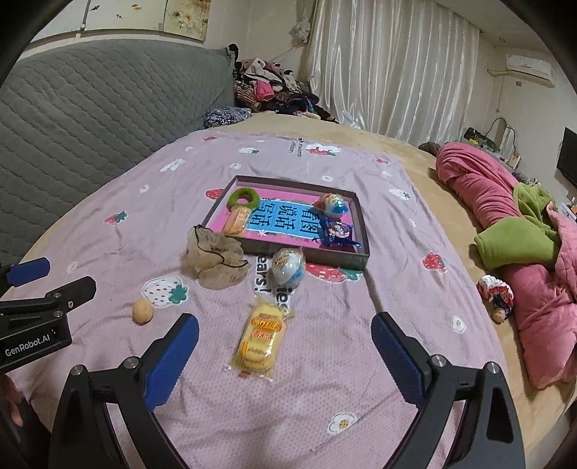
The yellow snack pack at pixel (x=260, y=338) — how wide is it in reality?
Roughly 4.5 centimeters.

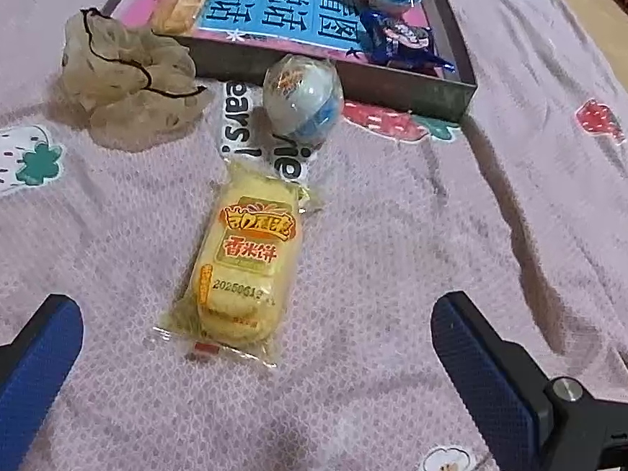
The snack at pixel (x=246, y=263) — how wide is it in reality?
Roughly 4.4 centimeters.

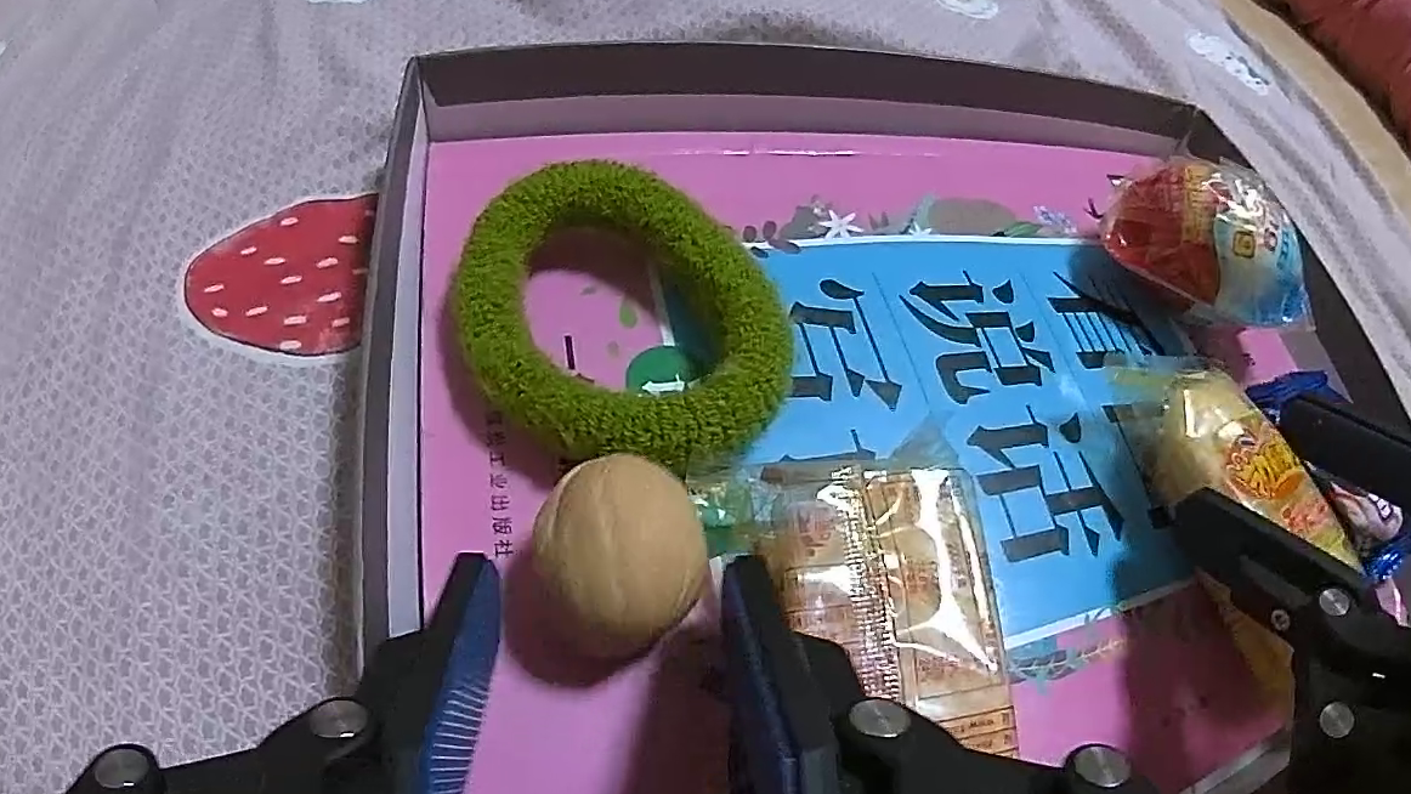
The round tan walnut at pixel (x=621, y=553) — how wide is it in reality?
Roughly 2.9 centimeters.

